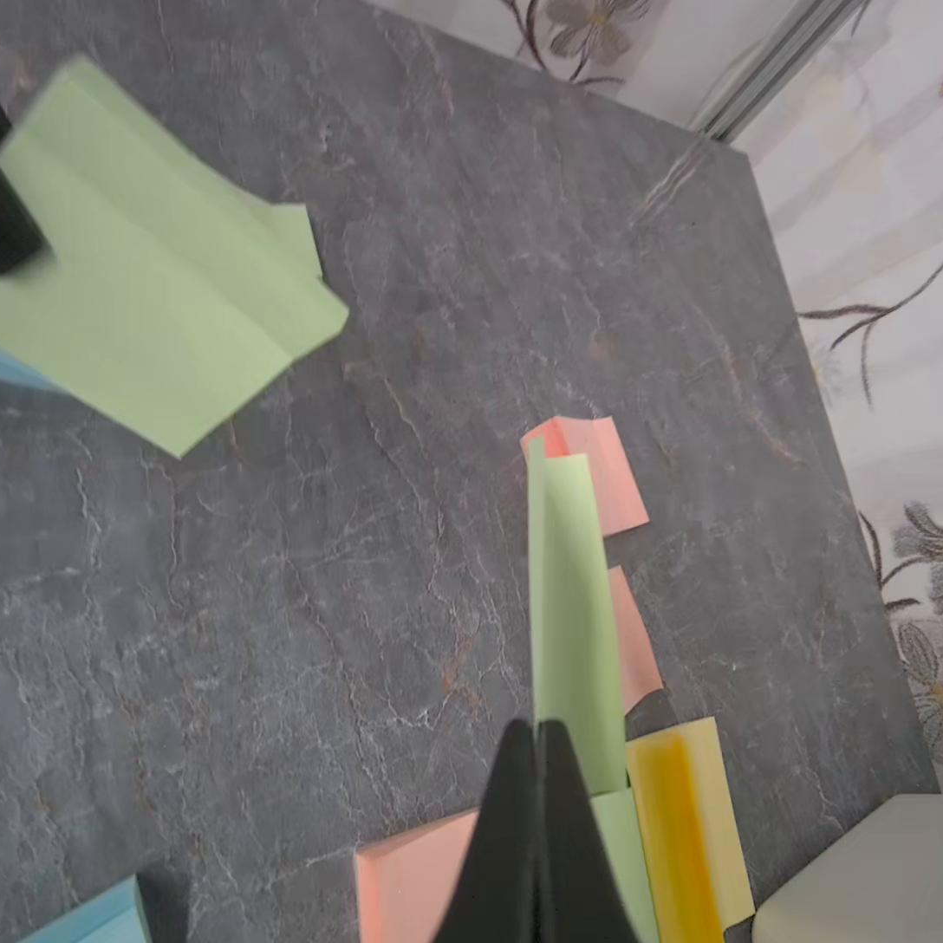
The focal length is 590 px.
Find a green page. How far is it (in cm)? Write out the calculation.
Location: (170, 304)
Edges: (63, 388), (210, 169)
Size in the image = sqrt((210 - 63)^2 + (388 - 169)^2) = 264 px
Physical size: about 6.8 cm
Distance from the camera = focal length * physical size / size in the image = 590 * 6.8 / 264 = 15.2 cm
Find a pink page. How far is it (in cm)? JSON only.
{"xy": [638, 669], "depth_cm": 38.7}
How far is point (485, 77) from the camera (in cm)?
54.4
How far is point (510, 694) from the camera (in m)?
0.346
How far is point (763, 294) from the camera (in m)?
0.627
